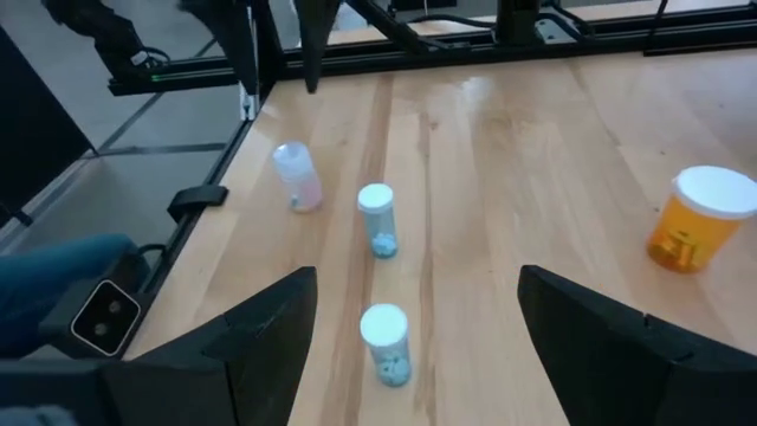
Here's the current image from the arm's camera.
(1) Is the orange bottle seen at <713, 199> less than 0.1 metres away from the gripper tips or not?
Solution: no
